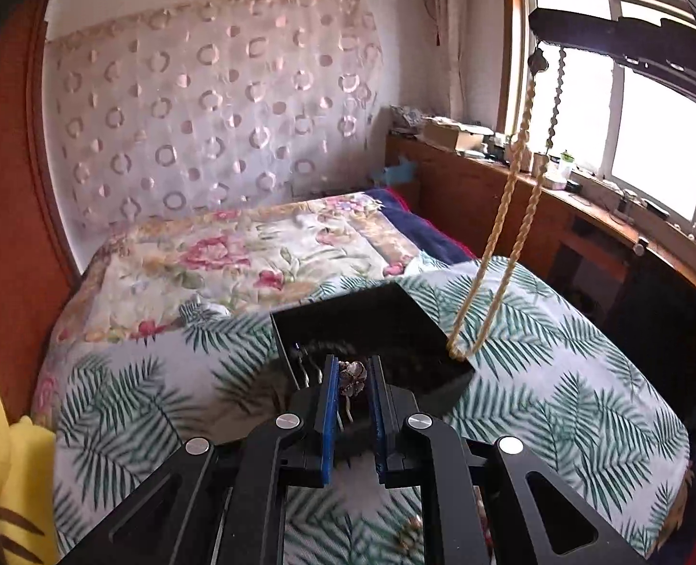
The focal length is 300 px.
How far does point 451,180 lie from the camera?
5.349 ft

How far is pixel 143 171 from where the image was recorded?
1464mm

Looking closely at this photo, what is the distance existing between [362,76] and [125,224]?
1934 mm

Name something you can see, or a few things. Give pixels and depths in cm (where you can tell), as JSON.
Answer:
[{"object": "open black jewelry box", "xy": [382, 329], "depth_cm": 29.5}, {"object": "wooden sideboard", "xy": [521, 195], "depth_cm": 121.2}, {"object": "yellow plush toy", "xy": [4, 482]}, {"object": "pearl necklace", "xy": [493, 234]}, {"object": "palm-leaf cloth", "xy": [569, 396], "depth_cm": 23.1}, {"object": "floral cover", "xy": [238, 262], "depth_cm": 94.0}]

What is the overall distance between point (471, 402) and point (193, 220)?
133.9 centimetres

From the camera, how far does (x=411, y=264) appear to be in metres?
0.925

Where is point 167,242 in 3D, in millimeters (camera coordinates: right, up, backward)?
(-747, 170, -1047)

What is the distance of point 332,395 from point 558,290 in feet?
5.179

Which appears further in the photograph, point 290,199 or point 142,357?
point 290,199

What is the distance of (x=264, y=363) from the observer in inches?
10.73

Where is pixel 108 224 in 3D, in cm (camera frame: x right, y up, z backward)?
(-164.1, 41.3, -149.8)

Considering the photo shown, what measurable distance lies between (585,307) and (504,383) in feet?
4.688

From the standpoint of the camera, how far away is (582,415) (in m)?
0.209

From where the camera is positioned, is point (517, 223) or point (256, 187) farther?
point (256, 187)

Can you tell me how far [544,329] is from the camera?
12.45 inches

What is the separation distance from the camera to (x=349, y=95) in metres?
1.762

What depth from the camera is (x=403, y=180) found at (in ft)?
5.958

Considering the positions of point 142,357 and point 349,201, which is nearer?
point 142,357
